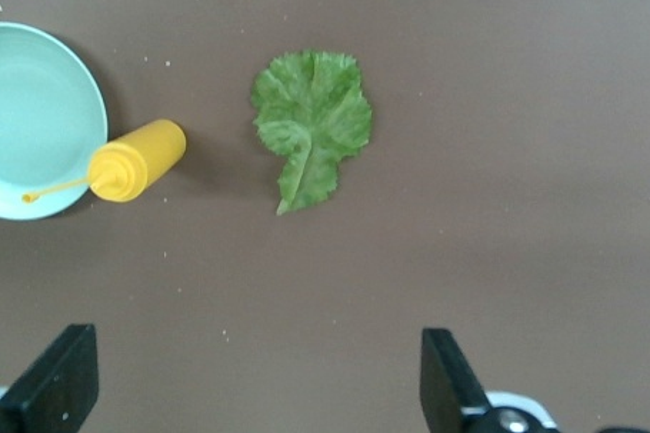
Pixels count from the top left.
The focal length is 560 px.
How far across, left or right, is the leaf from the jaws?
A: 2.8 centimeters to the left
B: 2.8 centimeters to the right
B
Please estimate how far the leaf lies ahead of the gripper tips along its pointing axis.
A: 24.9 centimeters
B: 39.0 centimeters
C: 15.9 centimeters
B
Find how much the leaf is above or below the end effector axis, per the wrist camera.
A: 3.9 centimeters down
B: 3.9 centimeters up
B
